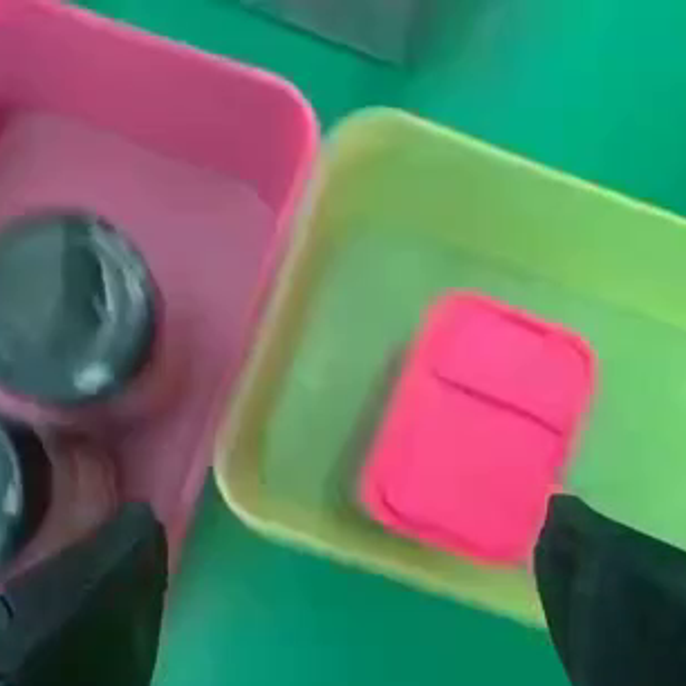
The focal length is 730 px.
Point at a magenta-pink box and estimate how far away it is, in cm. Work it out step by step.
Location: (476, 427)
Opposite edges: (435, 545), (522, 310)
Size in the image = √((522 − 435)² + (545 − 310)²) = 251 px
Real size ≈ 6.6 cm
Distance from the camera = focal length × real size ÷ size in the image = 730 × 6.6 ÷ 251 = 19.2 cm
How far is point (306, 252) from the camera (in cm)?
22.0
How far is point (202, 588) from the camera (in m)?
0.26
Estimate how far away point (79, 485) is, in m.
0.21
